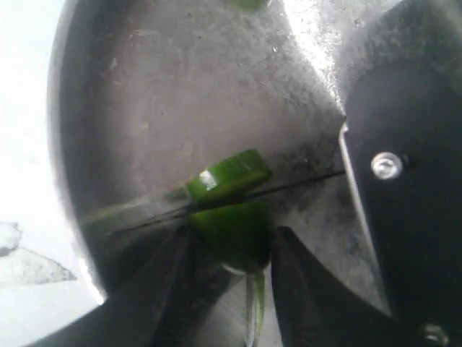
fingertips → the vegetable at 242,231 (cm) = 1.1
